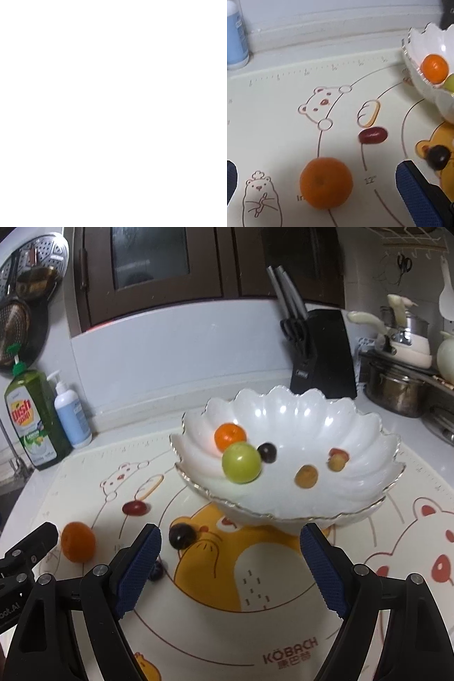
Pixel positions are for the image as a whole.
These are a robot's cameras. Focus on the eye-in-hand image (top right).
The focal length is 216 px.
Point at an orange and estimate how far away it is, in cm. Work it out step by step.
Position in the image: (326, 183)
Edges: (299, 183), (353, 183)
Size in the image = 353 - 299 = 54 px
Actual size ≈ 4.7 cm
Distance = focal length * actual size / size in the image = 216 * 4.7 / 54 = 18.8 cm
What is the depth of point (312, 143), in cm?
25.3
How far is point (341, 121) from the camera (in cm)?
27.7
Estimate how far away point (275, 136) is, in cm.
26.6
